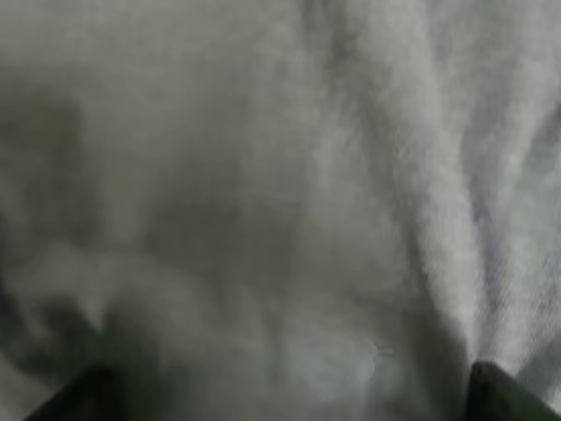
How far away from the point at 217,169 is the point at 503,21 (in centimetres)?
4.4

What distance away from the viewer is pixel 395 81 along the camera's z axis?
8.7 centimetres

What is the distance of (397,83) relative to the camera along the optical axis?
0.285 ft

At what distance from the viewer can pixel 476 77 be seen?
88 millimetres

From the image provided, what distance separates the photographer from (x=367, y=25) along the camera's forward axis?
87 mm

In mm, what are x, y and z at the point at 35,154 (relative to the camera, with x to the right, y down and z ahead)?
(-33, -8, 90)

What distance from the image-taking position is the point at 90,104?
0.294 feet

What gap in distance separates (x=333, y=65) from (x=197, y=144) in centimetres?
2.1

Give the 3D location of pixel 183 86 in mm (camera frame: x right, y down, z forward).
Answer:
(-13, -17, 90)

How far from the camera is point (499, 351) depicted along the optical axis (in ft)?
0.30

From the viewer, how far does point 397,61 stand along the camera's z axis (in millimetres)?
87

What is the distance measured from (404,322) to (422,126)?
27 millimetres

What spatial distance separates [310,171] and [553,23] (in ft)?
0.13

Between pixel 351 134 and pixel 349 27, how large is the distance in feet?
0.05

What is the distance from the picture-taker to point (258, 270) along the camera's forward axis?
0.09 metres

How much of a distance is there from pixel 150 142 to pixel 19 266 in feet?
0.08

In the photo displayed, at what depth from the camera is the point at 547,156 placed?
0.292 feet

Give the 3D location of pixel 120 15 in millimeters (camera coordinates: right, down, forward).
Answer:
(-22, -27, 89)
